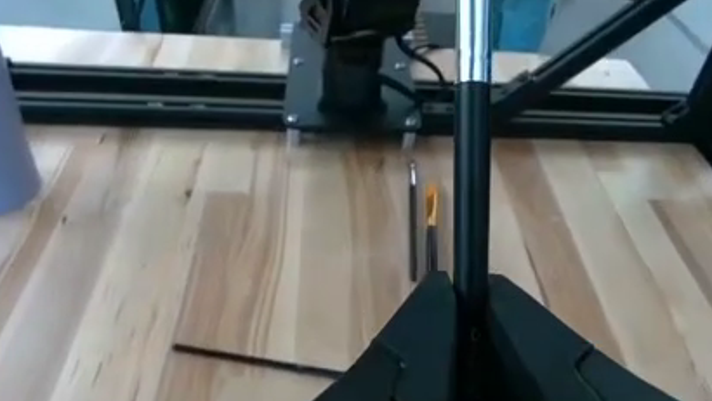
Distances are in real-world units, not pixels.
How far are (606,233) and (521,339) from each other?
42.3 centimetres

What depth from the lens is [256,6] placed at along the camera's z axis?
2431 mm

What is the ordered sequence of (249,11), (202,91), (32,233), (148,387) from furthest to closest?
(249,11) → (202,91) → (32,233) → (148,387)

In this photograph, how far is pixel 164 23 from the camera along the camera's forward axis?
1.682 metres

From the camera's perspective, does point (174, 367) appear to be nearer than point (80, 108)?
Yes

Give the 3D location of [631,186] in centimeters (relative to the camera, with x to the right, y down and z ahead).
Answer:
(25.9, -1.3, 50.5)

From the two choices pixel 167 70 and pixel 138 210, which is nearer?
pixel 138 210

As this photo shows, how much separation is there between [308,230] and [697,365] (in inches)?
11.68

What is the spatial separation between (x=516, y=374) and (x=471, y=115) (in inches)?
1.79

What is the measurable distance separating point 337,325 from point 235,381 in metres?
0.073

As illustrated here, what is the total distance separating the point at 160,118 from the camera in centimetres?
53.6

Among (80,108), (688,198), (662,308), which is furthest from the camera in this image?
(80,108)

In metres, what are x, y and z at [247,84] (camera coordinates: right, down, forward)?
(-0.104, -0.113, 0.566)

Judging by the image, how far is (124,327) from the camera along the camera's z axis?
372 millimetres

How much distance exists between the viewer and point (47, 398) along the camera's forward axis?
334mm

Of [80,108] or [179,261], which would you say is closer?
[179,261]

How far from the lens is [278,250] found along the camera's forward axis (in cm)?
42.7

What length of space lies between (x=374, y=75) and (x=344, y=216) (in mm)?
139

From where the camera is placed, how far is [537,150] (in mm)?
541

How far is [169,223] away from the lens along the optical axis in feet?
1.460

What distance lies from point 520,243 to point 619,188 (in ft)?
0.448

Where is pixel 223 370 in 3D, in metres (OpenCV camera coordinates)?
(-0.080, 0.104, 0.349)

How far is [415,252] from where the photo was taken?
43.0 cm
